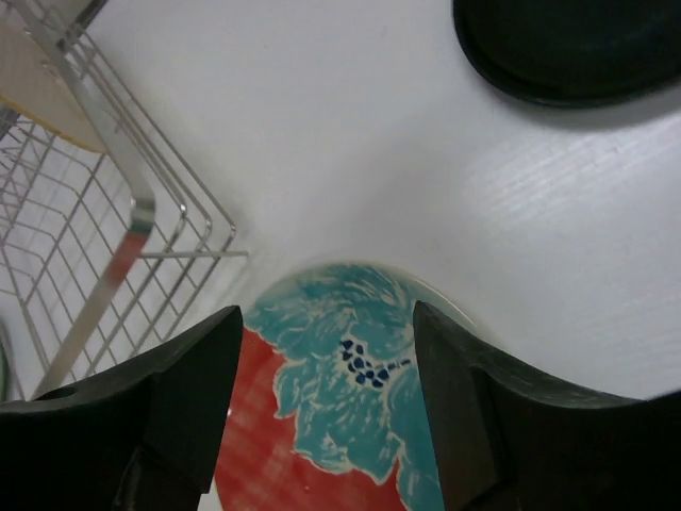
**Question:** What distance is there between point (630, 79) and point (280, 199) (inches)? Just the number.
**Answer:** 8.6

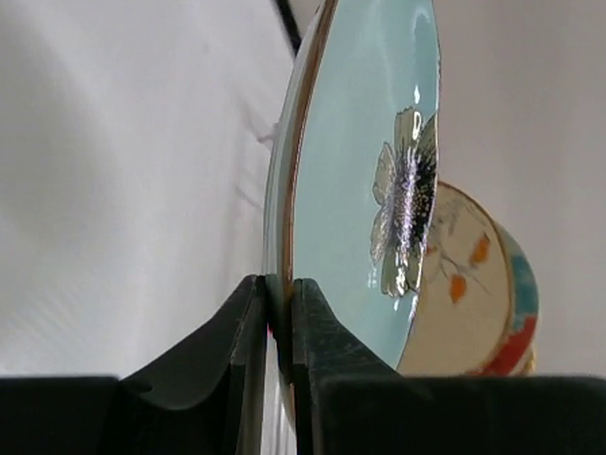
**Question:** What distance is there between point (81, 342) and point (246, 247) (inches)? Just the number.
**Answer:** 7.4

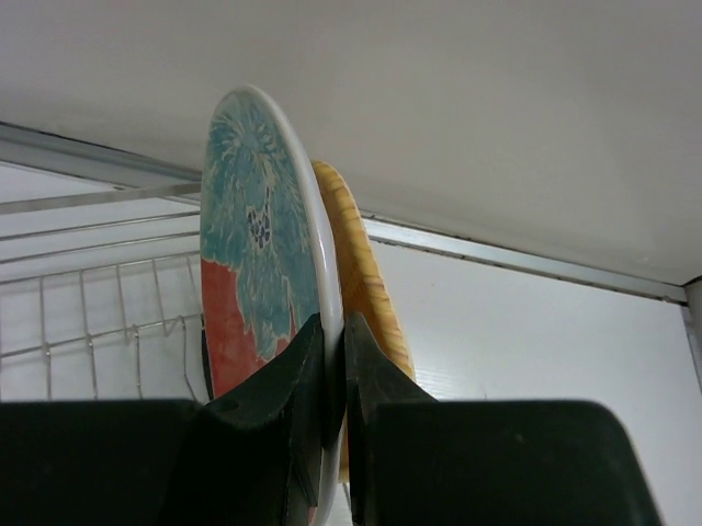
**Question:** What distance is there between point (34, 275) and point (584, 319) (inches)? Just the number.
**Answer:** 23.1

